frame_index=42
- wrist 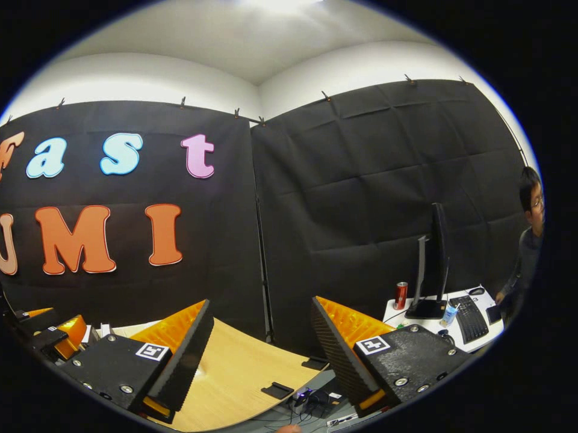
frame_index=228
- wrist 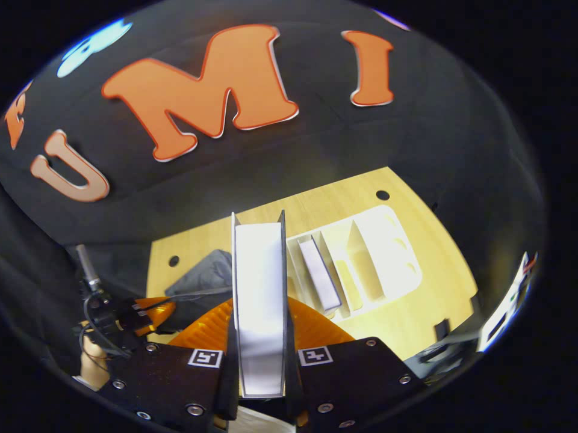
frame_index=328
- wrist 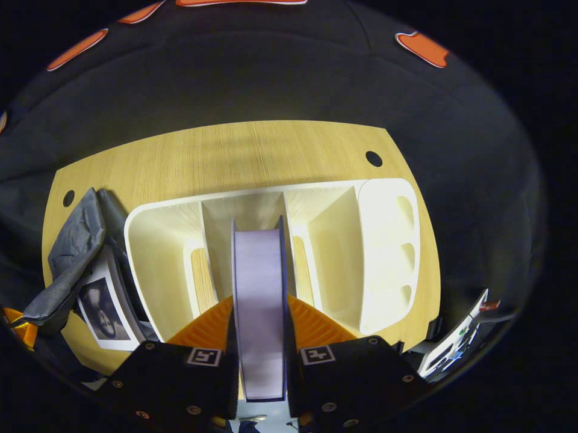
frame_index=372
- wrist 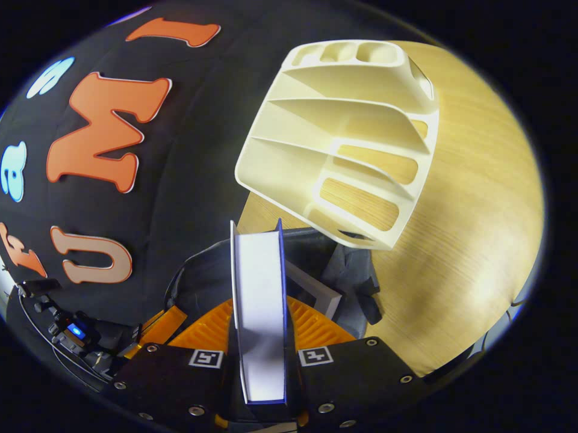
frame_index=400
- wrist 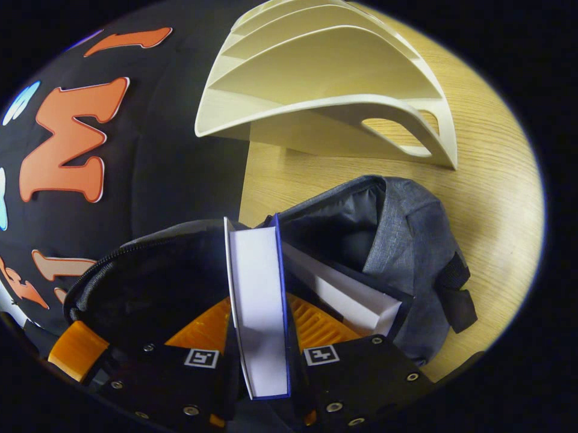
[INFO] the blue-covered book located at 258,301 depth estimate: 10 cm.
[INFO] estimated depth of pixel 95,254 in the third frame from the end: 19 cm.
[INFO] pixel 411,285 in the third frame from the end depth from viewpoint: 21 cm.
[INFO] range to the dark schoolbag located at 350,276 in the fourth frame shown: 28 cm.
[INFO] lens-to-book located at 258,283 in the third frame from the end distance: 12 cm.
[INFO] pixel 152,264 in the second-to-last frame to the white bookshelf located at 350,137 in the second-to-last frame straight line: 76 cm.
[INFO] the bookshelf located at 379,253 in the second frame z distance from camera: 40 cm.
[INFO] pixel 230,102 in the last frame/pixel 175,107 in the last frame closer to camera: Pixel 230,102 in the last frame.
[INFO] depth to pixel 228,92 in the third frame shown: 28 cm.
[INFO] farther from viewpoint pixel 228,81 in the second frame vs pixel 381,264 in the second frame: Pixel 381,264 in the second frame.
